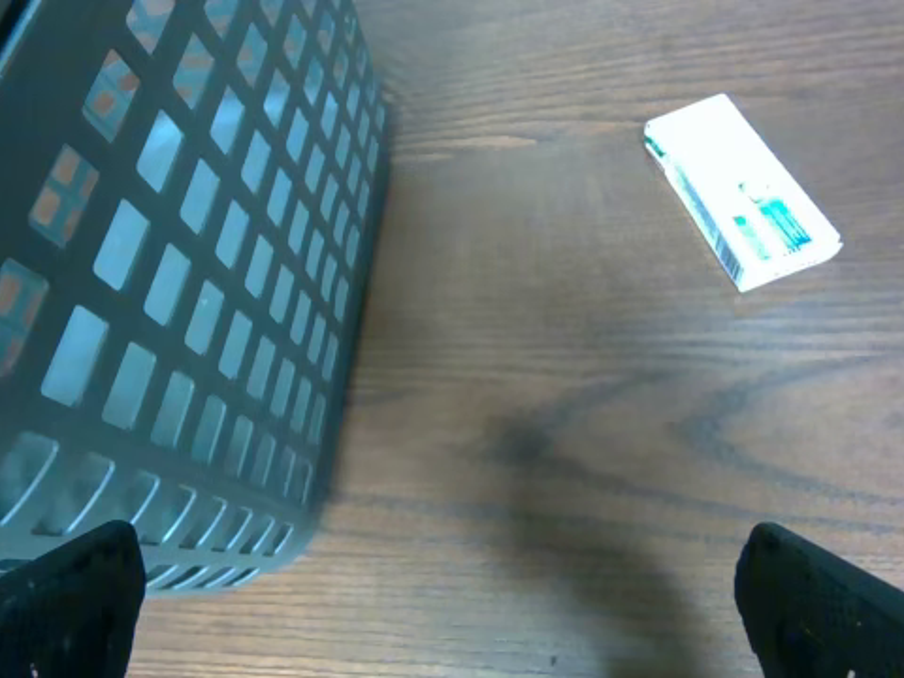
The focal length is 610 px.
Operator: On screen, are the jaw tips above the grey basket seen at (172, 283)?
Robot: No.
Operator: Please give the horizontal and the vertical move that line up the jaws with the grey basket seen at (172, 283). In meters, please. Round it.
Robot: Left by 0.08m, up by 0.00m.
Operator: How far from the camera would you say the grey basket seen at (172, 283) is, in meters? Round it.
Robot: 0.19m.
